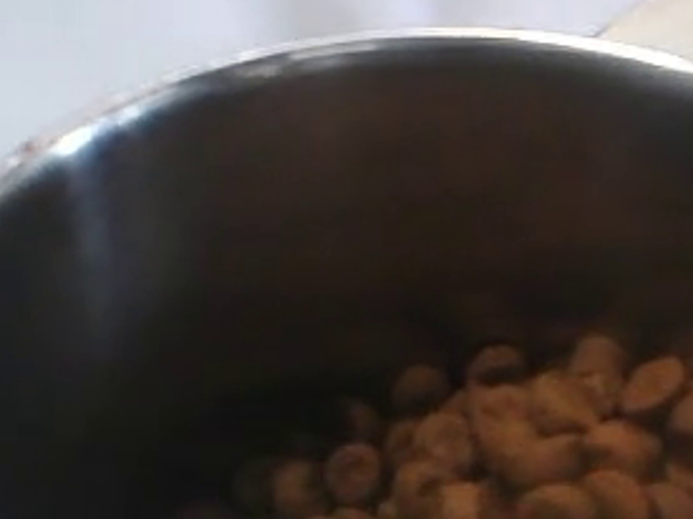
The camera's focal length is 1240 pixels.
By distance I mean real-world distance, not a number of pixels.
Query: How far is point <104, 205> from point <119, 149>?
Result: 0.2 in
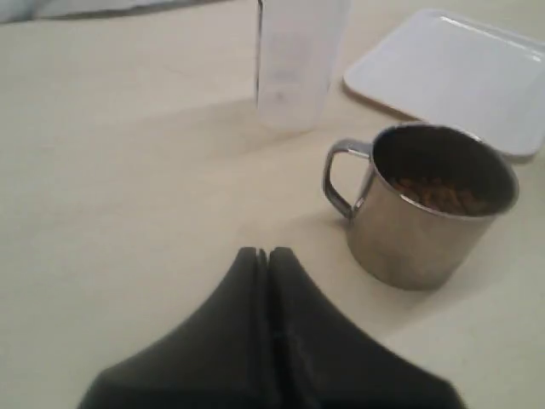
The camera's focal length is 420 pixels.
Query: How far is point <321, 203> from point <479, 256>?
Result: 4.5 in
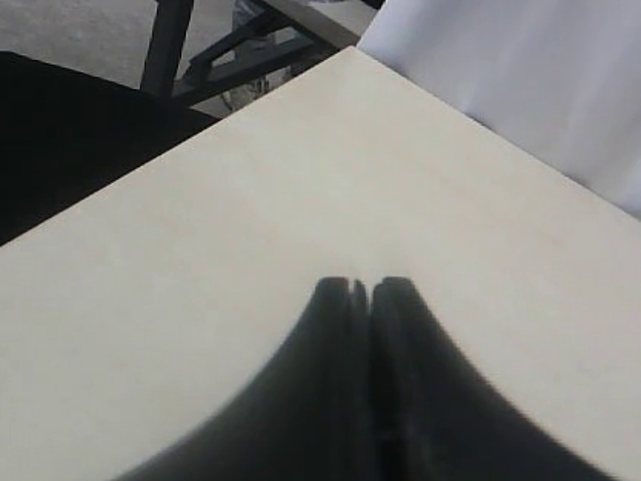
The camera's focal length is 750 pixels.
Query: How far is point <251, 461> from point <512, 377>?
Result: 15.7 in
